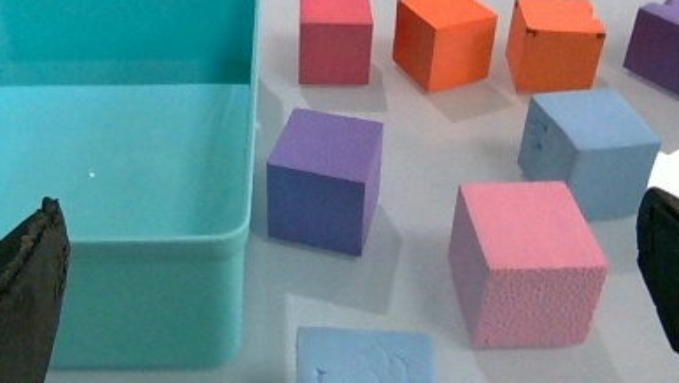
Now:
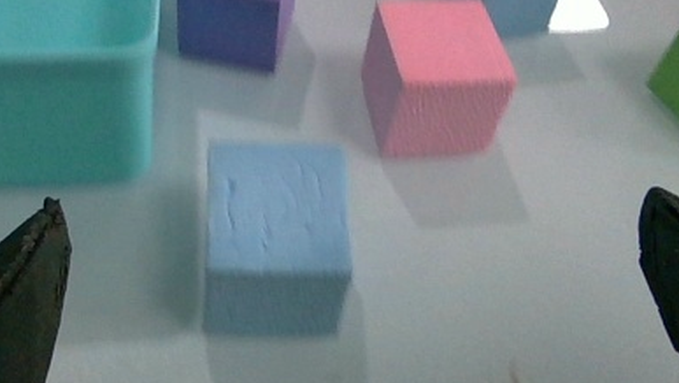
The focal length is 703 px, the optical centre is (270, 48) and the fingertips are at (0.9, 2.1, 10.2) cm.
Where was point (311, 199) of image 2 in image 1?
out of view
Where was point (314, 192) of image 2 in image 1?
out of view
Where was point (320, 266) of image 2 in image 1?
out of view
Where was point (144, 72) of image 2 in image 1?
[236, 257]
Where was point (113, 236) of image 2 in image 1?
out of view
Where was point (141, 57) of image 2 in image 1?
[233, 242]
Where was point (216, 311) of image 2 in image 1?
out of view
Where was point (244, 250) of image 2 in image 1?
out of view
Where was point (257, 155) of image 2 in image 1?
[344, 342]
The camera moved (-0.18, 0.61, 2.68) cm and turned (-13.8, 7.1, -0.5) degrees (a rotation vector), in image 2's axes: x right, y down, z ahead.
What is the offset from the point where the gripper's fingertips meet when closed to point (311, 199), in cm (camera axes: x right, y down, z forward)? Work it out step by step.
Same point in image 1: out of view, so can't triangulate
Depth by eye ≈ 28.2 cm
Right of the camera = (x − centre x) × depth ÷ focal length = (311 − 270) × 28.2 ÷ 703 = 1.6 cm
Down from the camera = (y − centre y) × depth ÷ focal length = (199 − 48) × 28.2 ÷ 703 = 6.1 cm
From the fingertips = (right, down, depth) − fingertips = (1.6, 6.1, 28.2) − (0.9, 2.1, 10.2) = (0.7, 4.0, 18.0) cm
Between the fingers? no
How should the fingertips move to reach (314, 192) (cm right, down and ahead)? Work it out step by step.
Same point in image 1: out of view, so can't triangulate
Depth by eye ≈ 28.4 cm
Right of the camera = (x − centre x) × depth ÷ focal length = (314 − 270) × 28.4 ÷ 703 = 1.8 cm
Down from the camera = (y − centre y) × depth ÷ focal length = (192 − 48) × 28.4 ÷ 703 = 5.8 cm
From the fingertips = (right, down, depth) − fingertips = (1.8, 5.8, 28.4) − (0.9, 2.1, 10.2) = (0.9, 3.7, 18.2) cm
Between the fingers? no
